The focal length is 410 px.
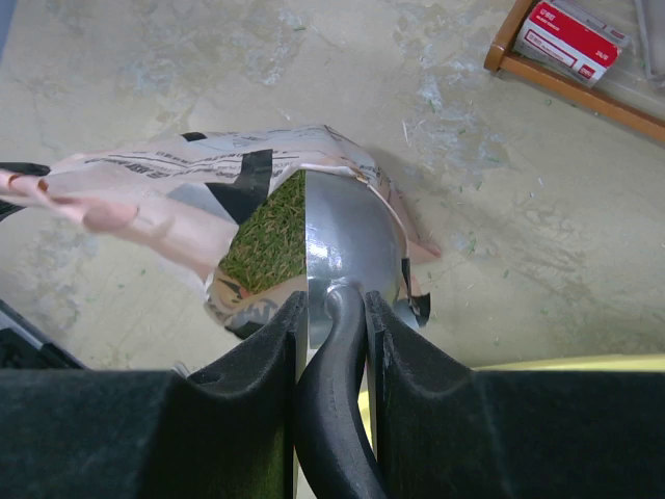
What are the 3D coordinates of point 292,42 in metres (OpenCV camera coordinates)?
(-0.046, -0.208, 0.397)

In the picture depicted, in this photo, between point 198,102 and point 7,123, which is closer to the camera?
point 198,102

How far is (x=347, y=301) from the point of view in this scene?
13.8cm

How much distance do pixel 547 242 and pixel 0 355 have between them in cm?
66.3

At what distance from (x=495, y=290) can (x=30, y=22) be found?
2.055ft

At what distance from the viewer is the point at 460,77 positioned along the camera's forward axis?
13.84 inches

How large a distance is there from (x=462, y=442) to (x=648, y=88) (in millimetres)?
374

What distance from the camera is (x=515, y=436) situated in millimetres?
32

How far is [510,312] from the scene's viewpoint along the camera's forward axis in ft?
1.159

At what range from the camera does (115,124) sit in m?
0.472

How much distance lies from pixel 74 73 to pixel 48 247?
221 millimetres

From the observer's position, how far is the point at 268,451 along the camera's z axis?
0.224 ft

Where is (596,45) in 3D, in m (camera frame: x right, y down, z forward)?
(0.181, -0.148, 0.284)

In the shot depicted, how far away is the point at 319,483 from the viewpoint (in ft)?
0.254

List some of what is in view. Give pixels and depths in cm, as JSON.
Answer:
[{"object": "silver scoop", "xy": [347, 243], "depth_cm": 15.8}]

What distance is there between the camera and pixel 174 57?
44.0 centimetres

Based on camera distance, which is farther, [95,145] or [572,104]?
[95,145]

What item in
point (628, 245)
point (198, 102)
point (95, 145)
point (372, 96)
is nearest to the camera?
point (628, 245)
